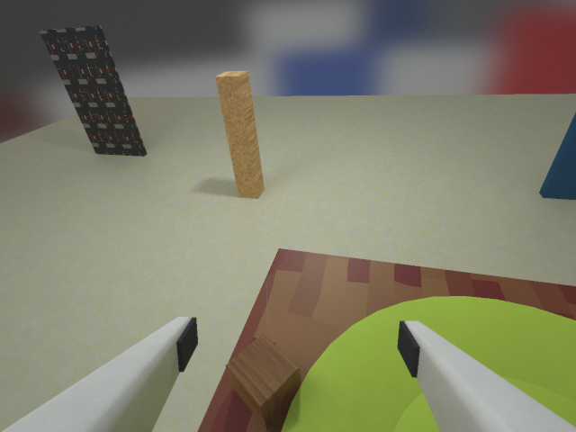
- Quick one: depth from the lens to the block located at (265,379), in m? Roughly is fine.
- Approx. 0.18 m.
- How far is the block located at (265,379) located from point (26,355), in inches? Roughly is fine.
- Approx. 64 in.
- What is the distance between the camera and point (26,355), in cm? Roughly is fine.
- Approx. 129 cm.
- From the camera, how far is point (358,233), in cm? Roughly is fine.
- Approx. 179 cm.
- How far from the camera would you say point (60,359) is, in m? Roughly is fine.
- Approx. 1.26 m.
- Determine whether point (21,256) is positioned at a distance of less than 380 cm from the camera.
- Yes.
